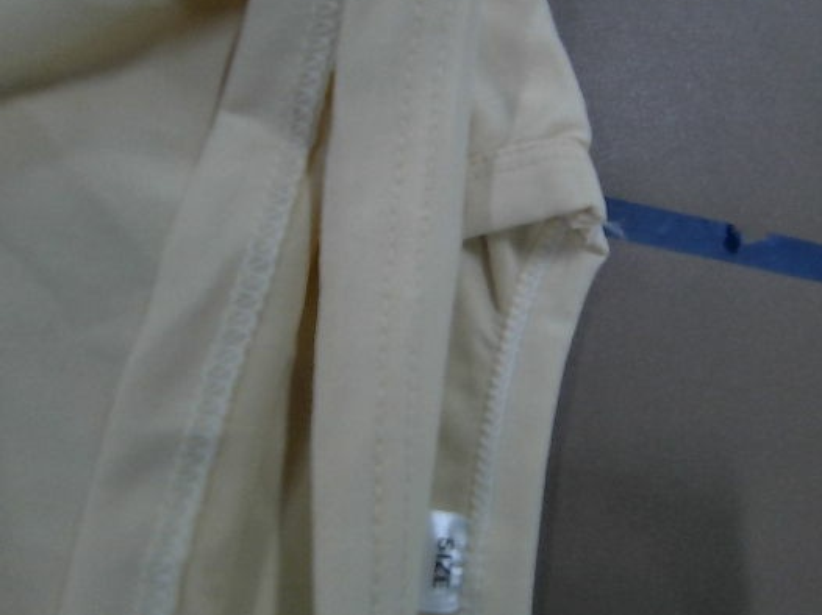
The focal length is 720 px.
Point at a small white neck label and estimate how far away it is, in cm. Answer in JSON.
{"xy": [444, 561], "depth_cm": 14.6}
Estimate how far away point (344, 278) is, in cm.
13.9
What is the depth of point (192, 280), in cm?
13.9
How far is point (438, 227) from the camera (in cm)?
14.1
